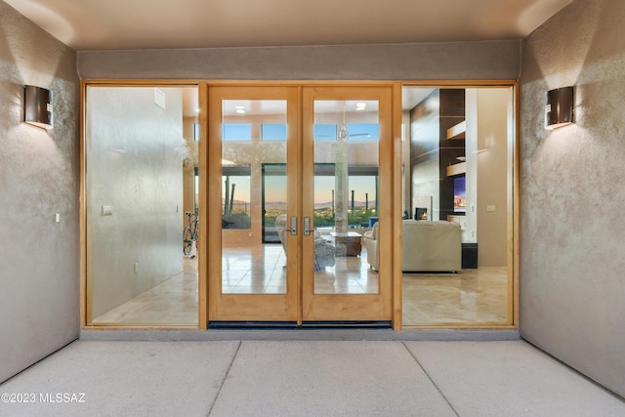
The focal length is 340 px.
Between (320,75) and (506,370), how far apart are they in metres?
3.00

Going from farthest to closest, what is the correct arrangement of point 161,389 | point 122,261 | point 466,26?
point 122,261 > point 466,26 > point 161,389

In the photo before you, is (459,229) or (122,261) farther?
(459,229)

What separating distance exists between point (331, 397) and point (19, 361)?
7.86 feet

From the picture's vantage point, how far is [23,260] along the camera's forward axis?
105 inches

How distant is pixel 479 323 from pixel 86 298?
388 centimetres

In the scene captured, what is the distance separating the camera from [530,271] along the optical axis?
10.2 ft

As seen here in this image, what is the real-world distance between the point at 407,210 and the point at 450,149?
225cm

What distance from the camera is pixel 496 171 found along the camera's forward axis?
7035mm

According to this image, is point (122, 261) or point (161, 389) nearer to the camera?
point (161, 389)

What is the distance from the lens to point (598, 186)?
7.94ft

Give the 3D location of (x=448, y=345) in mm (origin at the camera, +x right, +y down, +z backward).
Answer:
(1265, 1269, -3154)

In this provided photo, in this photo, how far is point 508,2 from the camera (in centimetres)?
259

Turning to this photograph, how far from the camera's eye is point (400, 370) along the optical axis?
2.67 meters

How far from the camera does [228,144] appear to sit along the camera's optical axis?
3.41 metres

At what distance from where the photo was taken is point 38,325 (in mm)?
2793

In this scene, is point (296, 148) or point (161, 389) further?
point (296, 148)

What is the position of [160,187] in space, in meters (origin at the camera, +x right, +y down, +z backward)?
(-2.42, -0.34, -5.42)

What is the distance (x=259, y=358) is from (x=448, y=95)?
7607 millimetres

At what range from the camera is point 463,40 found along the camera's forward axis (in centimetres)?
322

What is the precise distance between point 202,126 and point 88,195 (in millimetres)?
1320

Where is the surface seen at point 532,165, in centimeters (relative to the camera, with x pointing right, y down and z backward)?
(201, -39, -310)

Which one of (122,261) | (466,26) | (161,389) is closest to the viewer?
(161,389)
